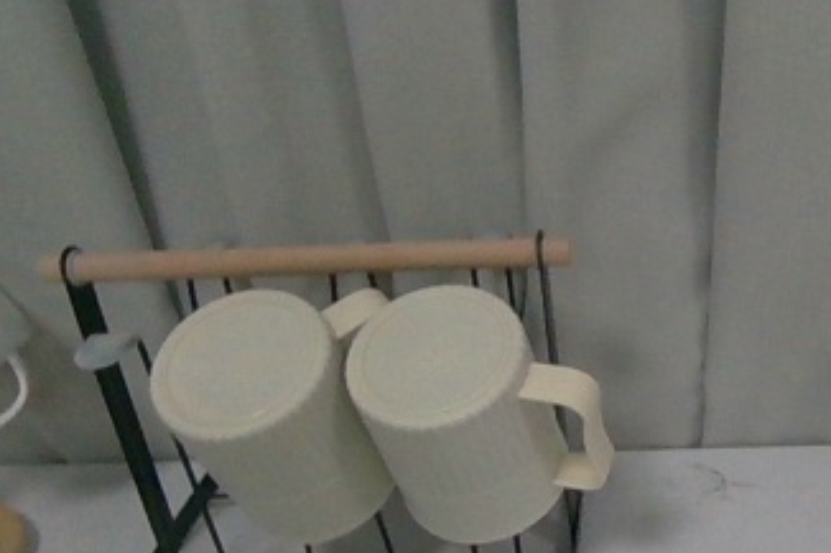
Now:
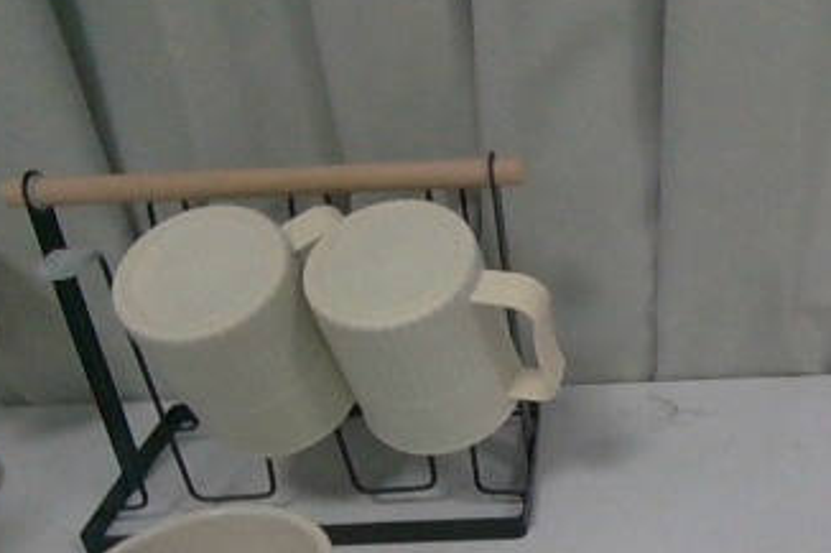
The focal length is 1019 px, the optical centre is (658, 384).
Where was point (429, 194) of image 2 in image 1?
[475, 277]
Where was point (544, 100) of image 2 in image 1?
[593, 171]
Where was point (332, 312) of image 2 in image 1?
[375, 409]
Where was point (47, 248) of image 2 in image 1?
[86, 329]
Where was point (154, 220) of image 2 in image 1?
[194, 300]
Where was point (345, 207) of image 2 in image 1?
[389, 290]
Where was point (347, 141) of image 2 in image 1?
[390, 210]
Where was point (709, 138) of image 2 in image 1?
[764, 210]
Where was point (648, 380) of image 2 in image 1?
[694, 447]
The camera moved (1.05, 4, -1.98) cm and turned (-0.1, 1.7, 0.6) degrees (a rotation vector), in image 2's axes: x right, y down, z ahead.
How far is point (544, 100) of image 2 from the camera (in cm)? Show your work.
Match in image 1: (593, 171)
Lens distortion: small
Corrected for the turn = (593, 171) rotated by (0.1, -1.7, -0.6) degrees = (560, 169)
Disparity in y = 169 − 100 = 69 px
Pixels from centre = 169 − 384 = -215 px
Depth = (focal length × move down − pixels from centre × move ahead) ÷ disparity = (1019 × 4 − (-215) × (-1.98)) ÷ 69 = (4076 − 425.7) ÷ 69 = 3650.3 ÷ 69 = 52.9 cm
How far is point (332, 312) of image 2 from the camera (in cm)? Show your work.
Match in image 1: (375, 409)
Lens distortion: small
Corrected for the turn = (375, 409) rotated by (0.1, -1.7, -0.6) degrees = (342, 411)
Disparity in y = 411 − 312 = 99 px
Pixels from centre = 411 − 384 = 27 px
Depth = (focal length × move down − pixels from centre × move ahead) ÷ disparity = (1019 × 4 − 27 × (-1.98)) ÷ 99 = (4076 − (-53.46)) ÷ 99 = 4129.46 ÷ 99 = 41.7 cm
